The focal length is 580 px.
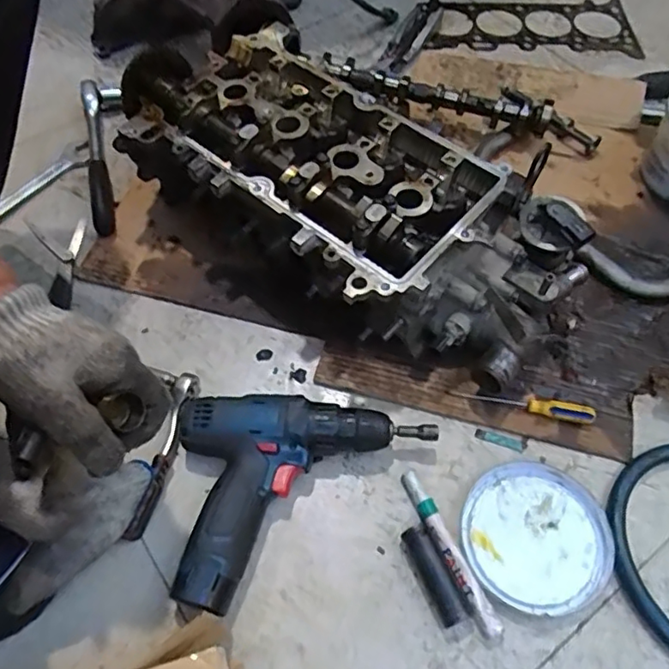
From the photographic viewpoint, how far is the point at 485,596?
0.461 metres

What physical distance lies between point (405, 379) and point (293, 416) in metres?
0.126

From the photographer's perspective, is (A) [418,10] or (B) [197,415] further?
(A) [418,10]

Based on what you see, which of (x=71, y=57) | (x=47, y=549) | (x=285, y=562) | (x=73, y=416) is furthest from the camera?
(x=71, y=57)

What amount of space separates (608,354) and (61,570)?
52.2 cm

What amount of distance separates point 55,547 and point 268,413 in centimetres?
18.6

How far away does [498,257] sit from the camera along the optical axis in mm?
553

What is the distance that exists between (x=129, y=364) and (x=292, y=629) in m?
0.249

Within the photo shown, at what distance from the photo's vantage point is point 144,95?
0.594 m

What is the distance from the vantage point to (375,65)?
818mm

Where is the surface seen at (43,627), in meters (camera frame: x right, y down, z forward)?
(-0.226, 0.228, 0.453)

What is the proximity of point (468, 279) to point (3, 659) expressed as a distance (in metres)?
0.486

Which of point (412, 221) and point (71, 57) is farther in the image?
point (71, 57)

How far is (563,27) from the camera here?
88.9cm

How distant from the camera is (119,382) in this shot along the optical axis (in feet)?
1.189

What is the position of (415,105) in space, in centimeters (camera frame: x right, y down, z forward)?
(10.2, -28.8, 73.1)

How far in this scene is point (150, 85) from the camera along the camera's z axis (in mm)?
595

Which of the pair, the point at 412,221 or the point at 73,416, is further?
the point at 412,221

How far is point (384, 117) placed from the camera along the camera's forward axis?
57.3cm

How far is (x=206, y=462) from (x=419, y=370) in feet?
0.723

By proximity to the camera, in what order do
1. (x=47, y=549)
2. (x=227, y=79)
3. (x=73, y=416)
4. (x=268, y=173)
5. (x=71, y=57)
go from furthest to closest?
(x=71, y=57), (x=227, y=79), (x=268, y=173), (x=47, y=549), (x=73, y=416)

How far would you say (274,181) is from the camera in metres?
0.531

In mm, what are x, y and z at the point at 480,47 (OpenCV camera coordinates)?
(213, -419, 851)
